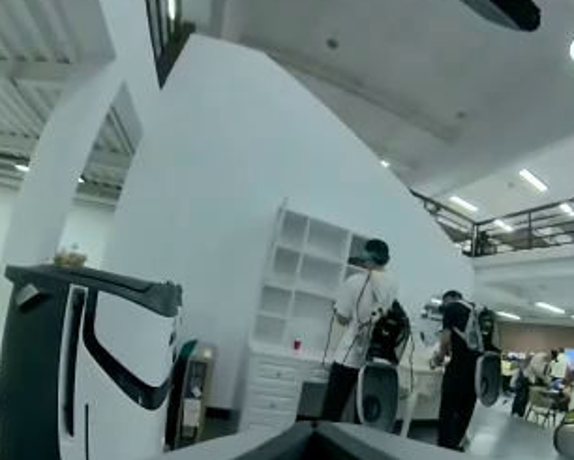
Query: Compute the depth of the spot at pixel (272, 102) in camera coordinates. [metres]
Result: 2.94 m.
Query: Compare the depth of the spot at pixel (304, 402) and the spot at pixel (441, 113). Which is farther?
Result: The spot at pixel (441, 113).
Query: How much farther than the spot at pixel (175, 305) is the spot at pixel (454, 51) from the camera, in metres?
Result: 3.18 m.
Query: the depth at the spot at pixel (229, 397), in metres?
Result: 2.13 m.
